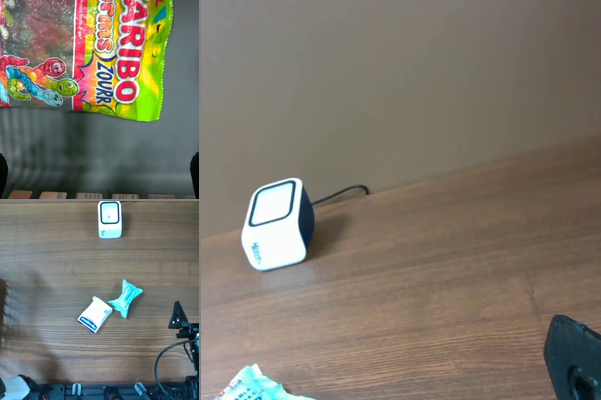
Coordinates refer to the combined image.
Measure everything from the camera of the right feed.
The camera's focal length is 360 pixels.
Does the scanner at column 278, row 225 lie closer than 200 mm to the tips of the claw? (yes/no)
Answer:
No.
